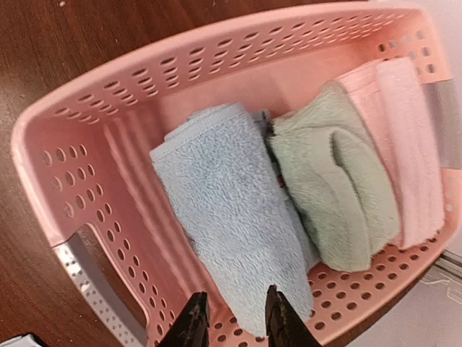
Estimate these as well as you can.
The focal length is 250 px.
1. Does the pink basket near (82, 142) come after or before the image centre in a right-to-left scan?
after
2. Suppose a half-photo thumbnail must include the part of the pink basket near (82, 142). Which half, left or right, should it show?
left
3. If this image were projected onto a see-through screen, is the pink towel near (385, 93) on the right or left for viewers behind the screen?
left
